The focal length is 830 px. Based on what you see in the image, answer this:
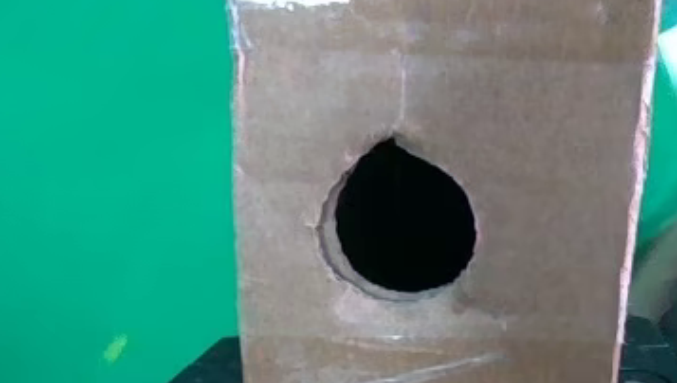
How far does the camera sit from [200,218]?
565mm

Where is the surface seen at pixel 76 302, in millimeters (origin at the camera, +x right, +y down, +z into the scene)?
(-180, 78, 585)

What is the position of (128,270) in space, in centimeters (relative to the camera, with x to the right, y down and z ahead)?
(-14.2, 5.5, 57.5)

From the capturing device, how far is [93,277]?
1.906ft

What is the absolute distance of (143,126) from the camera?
0.579 m

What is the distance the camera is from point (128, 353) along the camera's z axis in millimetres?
576

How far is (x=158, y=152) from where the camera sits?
22.64 inches

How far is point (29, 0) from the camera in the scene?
0.603 meters

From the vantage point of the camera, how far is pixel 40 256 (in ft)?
1.936

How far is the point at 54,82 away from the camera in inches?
23.44

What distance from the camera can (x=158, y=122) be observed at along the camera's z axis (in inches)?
22.72
